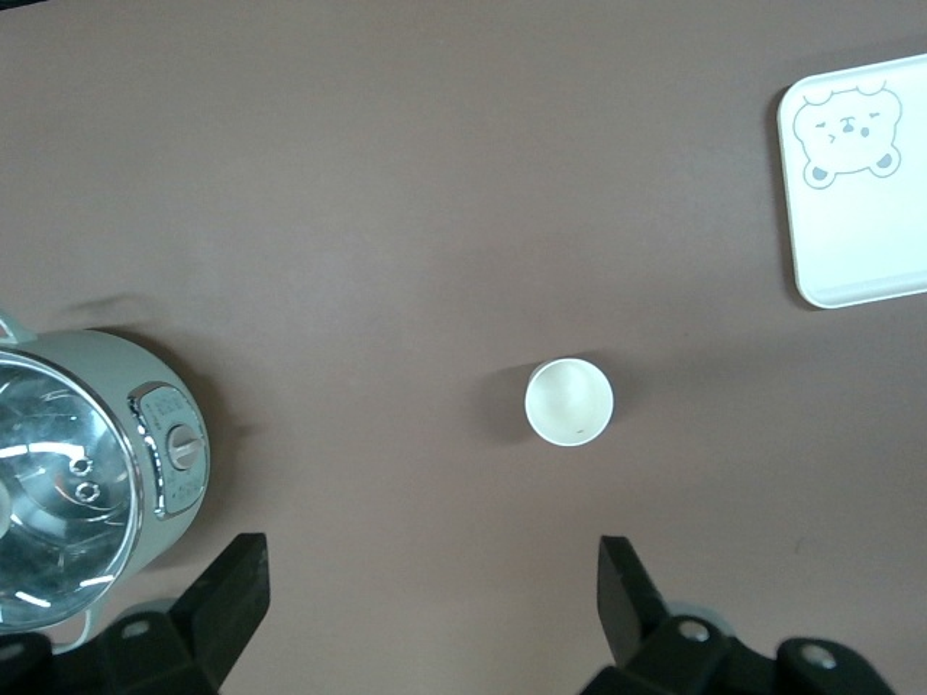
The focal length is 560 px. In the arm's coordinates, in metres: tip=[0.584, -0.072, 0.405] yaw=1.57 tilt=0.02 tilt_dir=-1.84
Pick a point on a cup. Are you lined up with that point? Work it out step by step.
Cup: at (568, 397)
Spot straight below the gripper: (467, 381)
Offset right in the picture: about 0.090 m
Offset up in the picture: about -0.005 m
Picture right, in the arm's axes = (cos(yaw), sin(yaw)) = (cos(1.57), sin(1.57)) = (0.001, 1.000)
Picture up, in the arm's axes = (-sin(yaw), cos(yaw)) = (-1.000, 0.001)
Move = offset right * picture right + offset up * picture up = 0.090 * (0.001, 1.000) + (-0.005) * (-1.000, 0.001) = (0.005, 0.090) m
New position = tip + move = (0.584, -0.072) + (0.005, 0.090) = (0.589, 0.018) m
Distance to move = sqrt(0.005^2 + 0.090^2) = 0.090 m
Lined up (within 0.02 m)? 0.090 >= 0.02, so no
